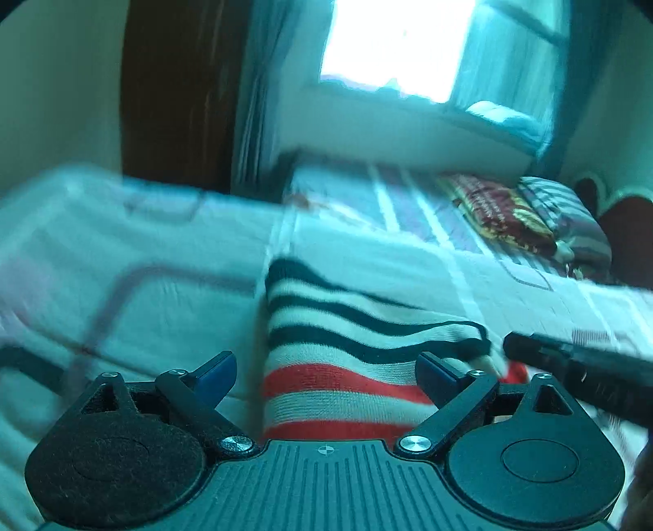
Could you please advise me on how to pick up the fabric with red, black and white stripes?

Gently pinch a folded edge of the fabric and lift it slowly so that it stays folded.

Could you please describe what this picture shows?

A dark two-fingered gripper is reaching over a bed with a striped piece of fabric on it, in a bedroom with another bed, pillows and a bright curtained window behind.

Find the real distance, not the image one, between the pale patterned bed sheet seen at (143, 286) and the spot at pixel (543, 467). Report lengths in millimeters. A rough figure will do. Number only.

265

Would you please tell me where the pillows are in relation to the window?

The pillows are on the bed beneath the window, toward its right side.

